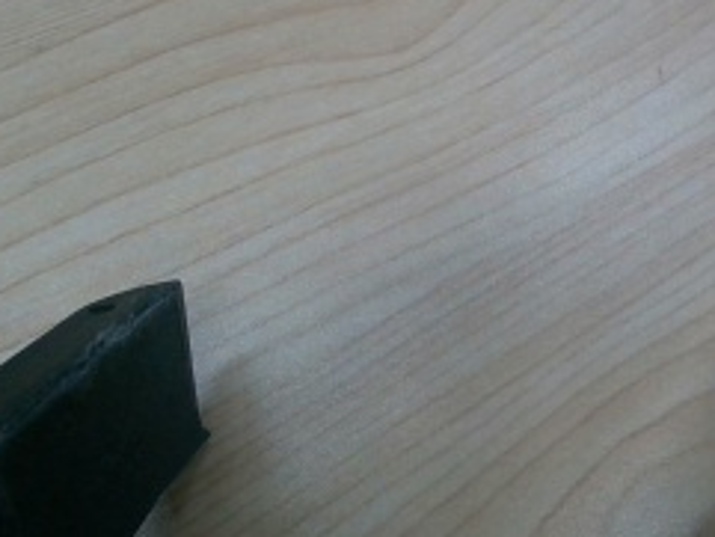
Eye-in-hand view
### Find the distance between the surface at (565, 4) and the camera.
(A) 20.7 cm (B) 13.0 cm
B

### the surface at (375, 268) vs the surface at (179, 310), which is further away
(A) the surface at (179, 310) (B) the surface at (375, 268)
B

### I want to know how far the surface at (375, 268) is from the surface at (179, 310).
(A) 3.4 cm (B) 1.9 cm
A

### Range to the surface at (354, 206)?
(A) 49.4 cm (B) 23.7 cm (C) 5.5 cm (D) 11.4 cm
D

### I'd like the distance from the camera to the surface at (37, 105).
(A) 13.2 cm (B) 8.4 cm (C) 5.4 cm (D) 20.7 cm
A

